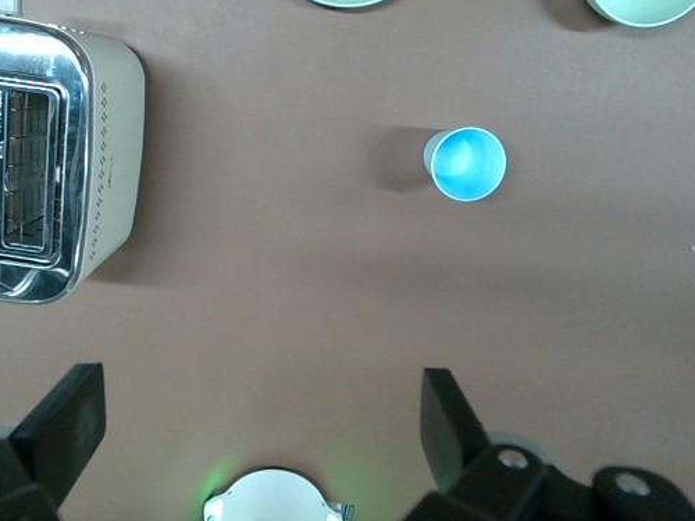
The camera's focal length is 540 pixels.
(1) After a horizontal flip of the picture, which one should I tell a viewer is the rightmost, the blue cup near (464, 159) or the toaster?
Solution: The toaster
(2) If someone pokes the right side of the blue cup from the camera's perspective, does it slide closer or farther with respect to the toaster?
Solution: Closer
